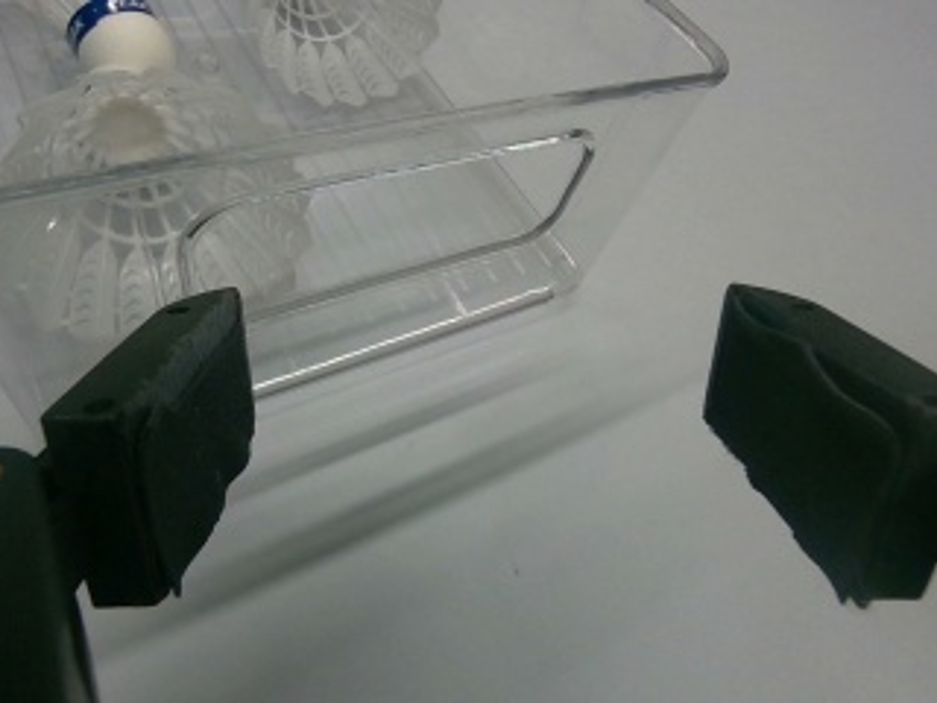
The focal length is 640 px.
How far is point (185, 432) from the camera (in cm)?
8.0
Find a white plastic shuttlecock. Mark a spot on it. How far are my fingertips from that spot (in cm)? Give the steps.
Where the fingertips would meet: at (464, 324), depth ≈ 10.8 cm
White plastic shuttlecock: at (344, 48), depth ≈ 23.1 cm
Ahead = object depth - fingertip depth = 23.1 - 10.8 = 12.3 cm
Right of the fingertips ≈ -3.9 cm
Down from the fingertips ≈ -10.6 cm
Distance = √(ahead² + right² + down²) = √(12.3² + (-3.9)² + (-10.6)²) = 16.7 cm
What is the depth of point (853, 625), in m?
0.16
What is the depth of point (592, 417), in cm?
17.5
